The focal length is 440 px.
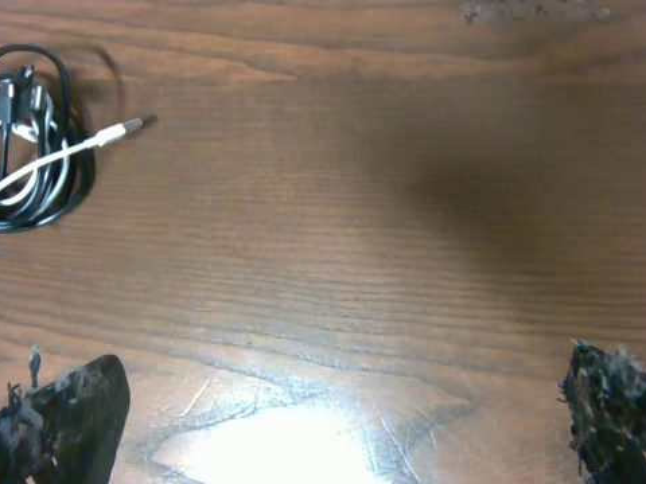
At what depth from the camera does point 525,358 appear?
0.731ft

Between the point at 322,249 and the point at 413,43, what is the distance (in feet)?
0.432

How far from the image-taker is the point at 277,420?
0.239 metres

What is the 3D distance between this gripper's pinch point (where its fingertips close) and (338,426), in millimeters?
153

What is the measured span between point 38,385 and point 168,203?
0.437ft

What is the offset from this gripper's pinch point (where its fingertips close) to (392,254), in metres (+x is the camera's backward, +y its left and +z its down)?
(-0.145, -0.036, -0.027)

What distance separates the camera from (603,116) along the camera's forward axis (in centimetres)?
23.0

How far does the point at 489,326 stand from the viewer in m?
0.228

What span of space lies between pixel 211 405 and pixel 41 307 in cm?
12.4

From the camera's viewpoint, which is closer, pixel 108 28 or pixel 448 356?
pixel 448 356

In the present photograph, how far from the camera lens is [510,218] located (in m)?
0.232

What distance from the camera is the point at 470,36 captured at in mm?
247

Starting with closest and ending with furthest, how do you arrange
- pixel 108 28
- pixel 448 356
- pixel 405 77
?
1. pixel 448 356
2. pixel 405 77
3. pixel 108 28

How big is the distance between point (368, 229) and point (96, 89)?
197 mm

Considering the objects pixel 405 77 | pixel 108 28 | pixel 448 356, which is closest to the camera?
pixel 448 356

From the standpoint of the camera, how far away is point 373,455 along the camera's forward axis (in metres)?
0.229

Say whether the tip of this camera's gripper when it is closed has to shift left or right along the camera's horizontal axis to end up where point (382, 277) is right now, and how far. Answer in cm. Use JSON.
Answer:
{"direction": "right", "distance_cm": 3.0}

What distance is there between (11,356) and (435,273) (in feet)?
0.845

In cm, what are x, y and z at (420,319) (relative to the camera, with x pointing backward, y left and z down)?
(-23.4, -5.3, 4.2)

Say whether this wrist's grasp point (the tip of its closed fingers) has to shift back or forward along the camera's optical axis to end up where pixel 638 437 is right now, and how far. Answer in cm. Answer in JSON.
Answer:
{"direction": "back", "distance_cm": 2.4}

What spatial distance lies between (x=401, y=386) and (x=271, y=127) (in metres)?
0.165

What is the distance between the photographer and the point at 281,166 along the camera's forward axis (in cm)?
25.6

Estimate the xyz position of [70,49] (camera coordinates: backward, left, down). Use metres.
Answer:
(-0.289, 0.165, -0.127)

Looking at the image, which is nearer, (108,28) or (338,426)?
(338,426)

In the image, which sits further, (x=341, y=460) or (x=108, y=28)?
(x=108, y=28)

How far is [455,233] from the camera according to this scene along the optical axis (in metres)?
0.236

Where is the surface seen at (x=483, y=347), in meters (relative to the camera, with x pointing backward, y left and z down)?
(-0.227, -0.085, 0.056)
